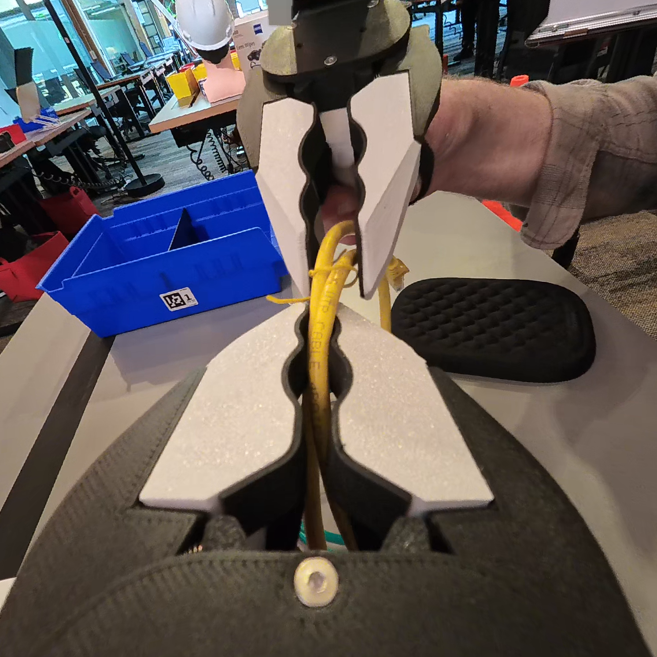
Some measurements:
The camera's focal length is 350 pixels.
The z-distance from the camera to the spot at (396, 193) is 5.3 inches.
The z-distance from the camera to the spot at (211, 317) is 18.9 inches.
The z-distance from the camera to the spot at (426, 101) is 5.7 inches.
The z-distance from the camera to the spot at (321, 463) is 4.1 inches.
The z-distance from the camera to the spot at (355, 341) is 4.1 inches.
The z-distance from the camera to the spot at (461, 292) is 15.3 inches.
